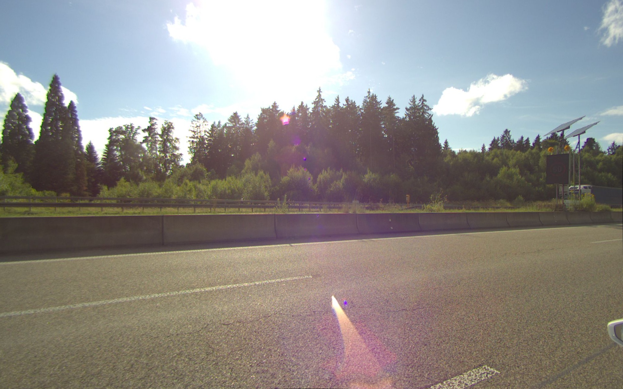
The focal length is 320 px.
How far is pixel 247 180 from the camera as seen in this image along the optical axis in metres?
47.9

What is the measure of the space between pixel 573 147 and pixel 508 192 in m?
58.1

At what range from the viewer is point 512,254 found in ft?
28.0

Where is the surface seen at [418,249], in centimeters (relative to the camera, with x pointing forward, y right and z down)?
(900, 294, 142)

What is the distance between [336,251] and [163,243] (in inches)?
191

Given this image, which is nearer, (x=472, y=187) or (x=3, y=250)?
(x=3, y=250)

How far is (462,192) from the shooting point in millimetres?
72943

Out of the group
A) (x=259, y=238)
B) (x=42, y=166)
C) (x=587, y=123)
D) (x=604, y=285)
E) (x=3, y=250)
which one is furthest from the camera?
(x=42, y=166)

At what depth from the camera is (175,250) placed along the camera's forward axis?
791 cm

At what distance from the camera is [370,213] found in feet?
43.5

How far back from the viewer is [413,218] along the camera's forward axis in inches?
568

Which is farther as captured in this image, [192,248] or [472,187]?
[472,187]

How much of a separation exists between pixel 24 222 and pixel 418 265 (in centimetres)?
926

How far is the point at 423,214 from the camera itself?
580 inches

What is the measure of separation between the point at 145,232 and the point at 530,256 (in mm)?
10203

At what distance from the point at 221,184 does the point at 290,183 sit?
11222mm

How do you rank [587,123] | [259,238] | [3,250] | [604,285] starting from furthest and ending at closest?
[587,123], [259,238], [3,250], [604,285]

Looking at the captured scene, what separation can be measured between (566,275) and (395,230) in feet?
24.2

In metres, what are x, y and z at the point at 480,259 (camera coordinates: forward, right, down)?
(7.79, 4.05, 1.46)

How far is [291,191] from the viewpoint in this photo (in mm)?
49436

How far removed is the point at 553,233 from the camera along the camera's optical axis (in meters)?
13.7

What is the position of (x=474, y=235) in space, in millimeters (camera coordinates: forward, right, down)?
(12332, 6200, 1450)

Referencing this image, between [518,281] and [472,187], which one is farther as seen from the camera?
[472,187]
